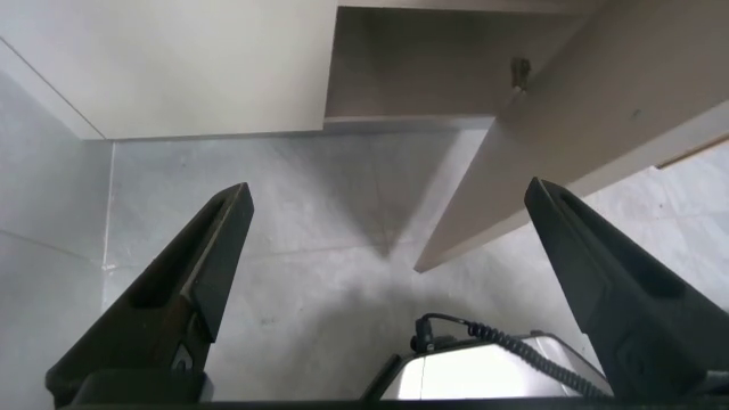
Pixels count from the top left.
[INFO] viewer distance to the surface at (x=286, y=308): 723 mm
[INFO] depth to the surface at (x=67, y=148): 595 mm
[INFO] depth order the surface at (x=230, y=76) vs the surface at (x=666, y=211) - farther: the surface at (x=666, y=211)
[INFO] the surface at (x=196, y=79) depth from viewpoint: 526 mm
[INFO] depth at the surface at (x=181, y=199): 736 mm
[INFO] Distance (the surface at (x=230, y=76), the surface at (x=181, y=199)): 318 mm
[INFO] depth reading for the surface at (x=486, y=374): 520 mm
